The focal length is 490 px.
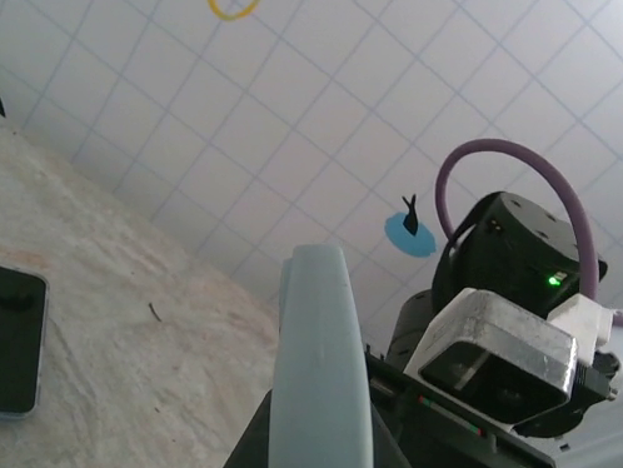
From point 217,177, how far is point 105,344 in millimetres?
300

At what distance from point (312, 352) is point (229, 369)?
497 mm

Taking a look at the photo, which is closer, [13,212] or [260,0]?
[13,212]

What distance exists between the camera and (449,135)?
63.7 cm

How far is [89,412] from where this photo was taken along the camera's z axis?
0.400 m

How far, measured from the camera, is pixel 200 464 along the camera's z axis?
16.96 inches

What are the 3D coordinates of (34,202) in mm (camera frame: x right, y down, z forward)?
(-304, -35, 533)

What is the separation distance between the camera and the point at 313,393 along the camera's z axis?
67mm

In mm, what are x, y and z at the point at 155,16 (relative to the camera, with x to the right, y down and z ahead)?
(-193, -268, 607)

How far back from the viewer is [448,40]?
591mm

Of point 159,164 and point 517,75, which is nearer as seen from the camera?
point 517,75

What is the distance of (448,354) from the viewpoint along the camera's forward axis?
0.574 feet

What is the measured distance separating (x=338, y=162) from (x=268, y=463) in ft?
2.016

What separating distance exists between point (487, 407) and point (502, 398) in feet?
0.044

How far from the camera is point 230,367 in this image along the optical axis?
0.546 m

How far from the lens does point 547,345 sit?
0.530 feet

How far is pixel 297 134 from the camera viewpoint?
0.653 m

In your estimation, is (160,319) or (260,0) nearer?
(160,319)

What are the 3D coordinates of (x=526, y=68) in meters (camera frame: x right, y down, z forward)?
(0.260, -0.201, 0.596)

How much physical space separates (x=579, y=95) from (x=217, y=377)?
54.5 cm

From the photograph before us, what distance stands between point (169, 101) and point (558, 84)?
492mm

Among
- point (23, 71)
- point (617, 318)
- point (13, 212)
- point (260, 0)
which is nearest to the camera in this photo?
point (617, 318)

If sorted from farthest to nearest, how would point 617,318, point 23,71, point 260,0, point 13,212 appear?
point 23,71
point 260,0
point 13,212
point 617,318
